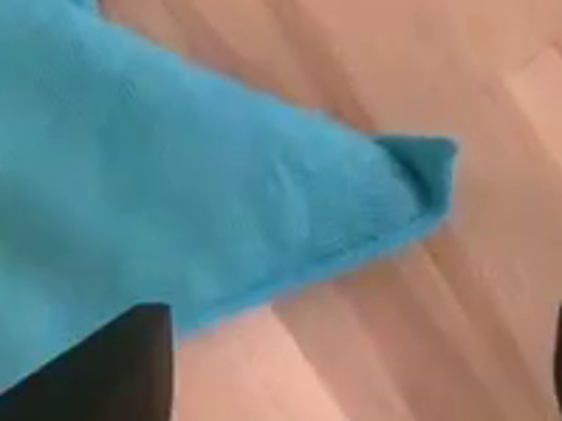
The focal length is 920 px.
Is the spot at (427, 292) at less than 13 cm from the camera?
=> no
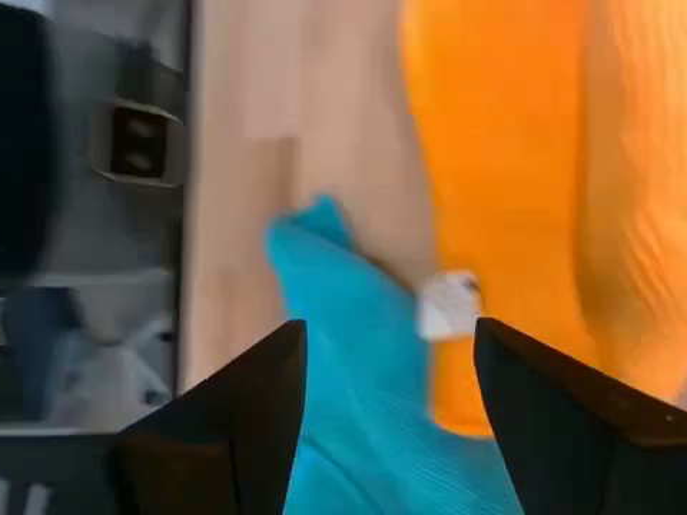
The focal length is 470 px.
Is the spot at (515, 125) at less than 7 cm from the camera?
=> no
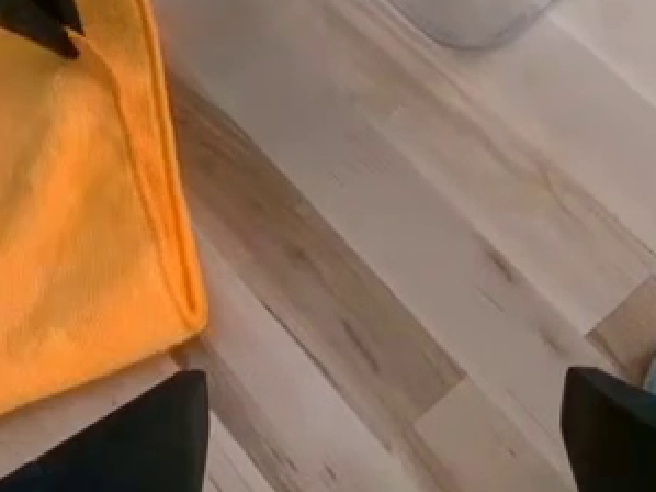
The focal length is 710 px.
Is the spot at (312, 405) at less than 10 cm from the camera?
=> no
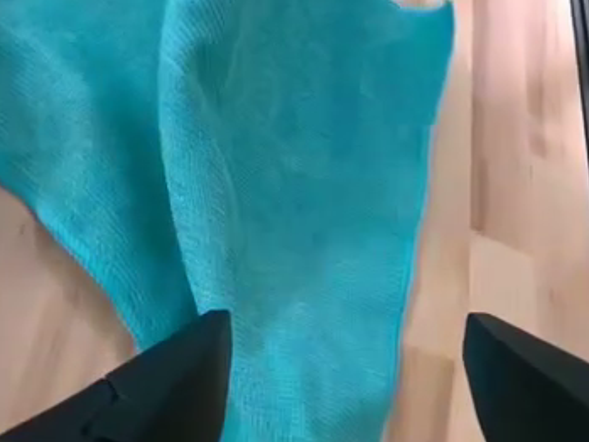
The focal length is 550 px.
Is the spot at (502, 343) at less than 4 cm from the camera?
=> no
